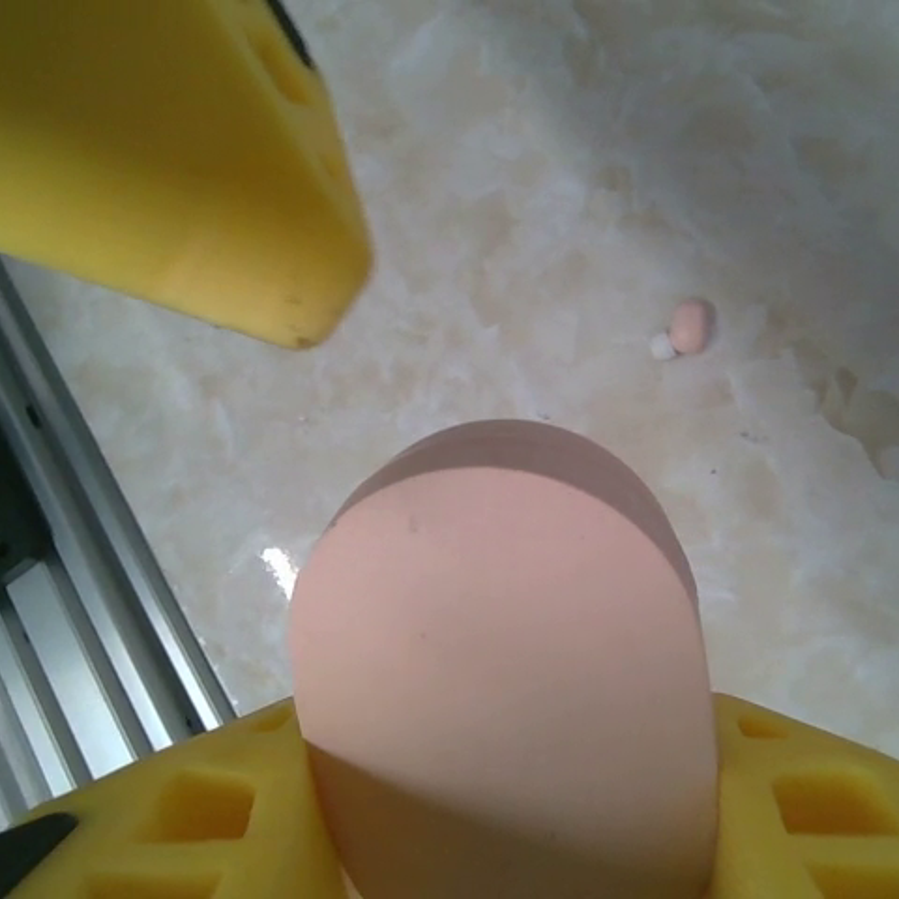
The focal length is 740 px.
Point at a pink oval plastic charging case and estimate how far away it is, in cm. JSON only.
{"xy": [499, 647], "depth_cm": 6.5}
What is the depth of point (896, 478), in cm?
28.0
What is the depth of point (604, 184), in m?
0.326
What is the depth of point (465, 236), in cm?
33.2
